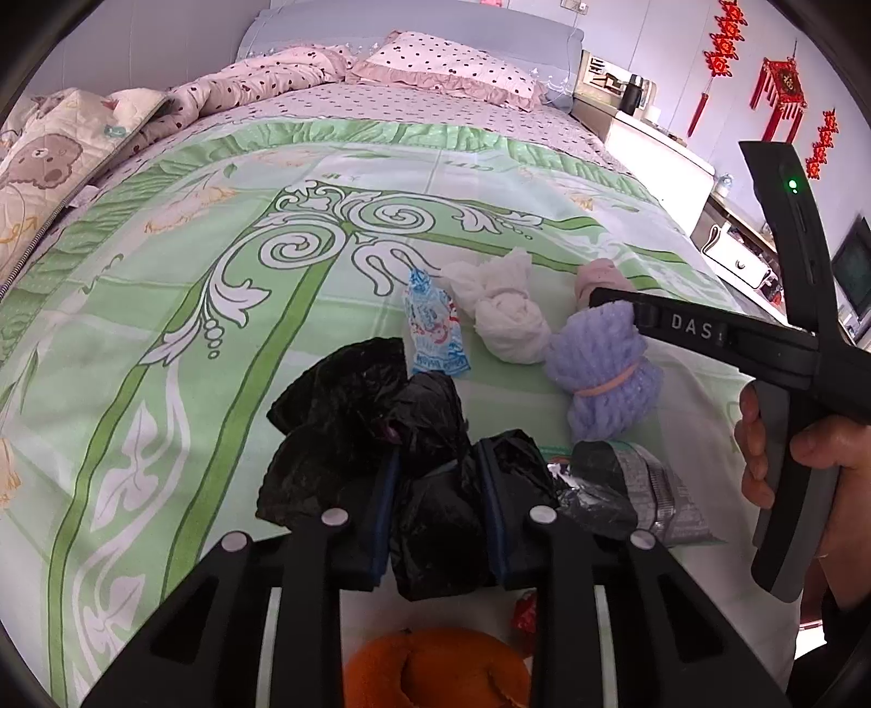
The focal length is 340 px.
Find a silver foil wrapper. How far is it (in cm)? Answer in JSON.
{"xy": [643, 490], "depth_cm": 10.0}
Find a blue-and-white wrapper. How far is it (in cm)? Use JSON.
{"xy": [433, 333], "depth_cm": 17.7}
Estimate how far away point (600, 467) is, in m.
0.114
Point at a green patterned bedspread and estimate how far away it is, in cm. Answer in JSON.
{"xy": [164, 327], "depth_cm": 16.4}
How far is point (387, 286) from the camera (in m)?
0.210
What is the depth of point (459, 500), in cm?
9.0
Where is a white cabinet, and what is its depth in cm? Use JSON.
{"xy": [654, 158], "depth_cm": 76.4}
